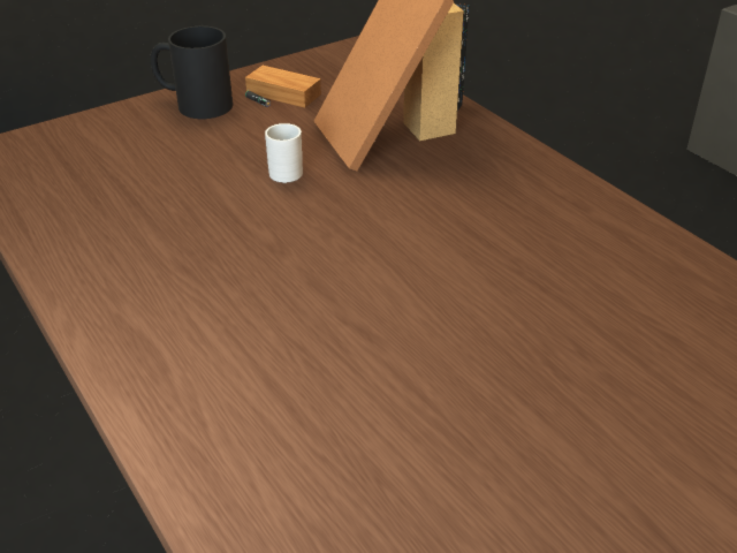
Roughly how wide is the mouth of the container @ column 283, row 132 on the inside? 39 mm
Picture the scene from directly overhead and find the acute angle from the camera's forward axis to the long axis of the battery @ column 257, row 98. 47 degrees
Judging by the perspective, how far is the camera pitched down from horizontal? 38 degrees
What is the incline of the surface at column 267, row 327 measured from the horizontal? 0 degrees
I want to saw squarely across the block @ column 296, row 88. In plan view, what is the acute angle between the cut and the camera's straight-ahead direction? 28 degrees
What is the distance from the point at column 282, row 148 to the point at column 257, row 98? 221 mm
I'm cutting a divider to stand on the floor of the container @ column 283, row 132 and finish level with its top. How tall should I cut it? 55 mm
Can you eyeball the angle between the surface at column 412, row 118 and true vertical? 0 degrees
